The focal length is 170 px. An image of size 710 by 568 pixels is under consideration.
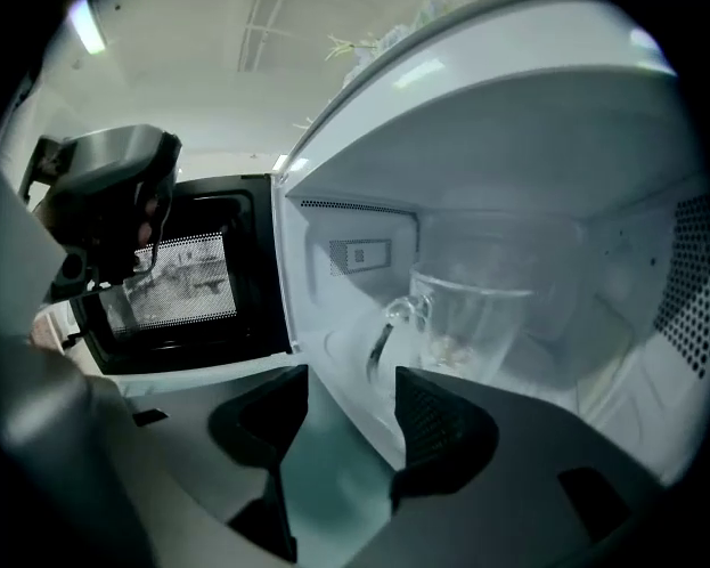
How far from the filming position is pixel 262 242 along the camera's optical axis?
0.186 meters

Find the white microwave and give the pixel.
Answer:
(538,159)

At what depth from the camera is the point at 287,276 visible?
0.683 ft

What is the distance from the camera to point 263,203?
169mm

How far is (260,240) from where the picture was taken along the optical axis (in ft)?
0.602

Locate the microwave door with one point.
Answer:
(184,278)

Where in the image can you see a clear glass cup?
(475,321)

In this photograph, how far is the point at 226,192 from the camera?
0.146 m

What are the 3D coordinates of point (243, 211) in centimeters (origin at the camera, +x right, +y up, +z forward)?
(-12.5, 8.1, 16.4)

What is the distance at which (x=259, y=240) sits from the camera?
0.601 feet

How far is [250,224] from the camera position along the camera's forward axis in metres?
0.172

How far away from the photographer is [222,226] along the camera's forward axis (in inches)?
6.34
